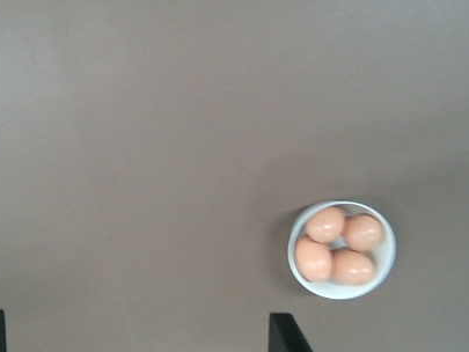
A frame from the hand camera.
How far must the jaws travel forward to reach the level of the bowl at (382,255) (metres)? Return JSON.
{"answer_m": 0.343}
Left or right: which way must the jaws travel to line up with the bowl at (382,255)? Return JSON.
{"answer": "right"}
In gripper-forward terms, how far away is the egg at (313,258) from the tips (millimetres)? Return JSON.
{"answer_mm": 337}
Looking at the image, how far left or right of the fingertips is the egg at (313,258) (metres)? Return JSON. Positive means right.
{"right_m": 0.176}
